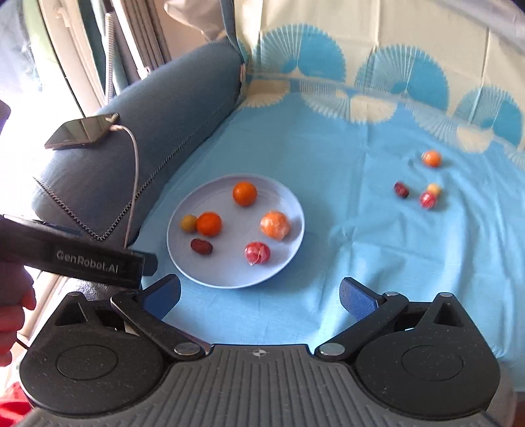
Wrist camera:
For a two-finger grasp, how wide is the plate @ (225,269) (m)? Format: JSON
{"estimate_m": 0.200}

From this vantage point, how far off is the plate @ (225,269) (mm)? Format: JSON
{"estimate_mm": 327}

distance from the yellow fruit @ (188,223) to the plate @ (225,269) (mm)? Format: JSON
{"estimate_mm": 92}

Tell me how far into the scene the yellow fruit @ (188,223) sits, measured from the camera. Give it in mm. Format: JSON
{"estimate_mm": 360}

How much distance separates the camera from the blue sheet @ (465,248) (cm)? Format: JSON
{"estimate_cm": 29.1}

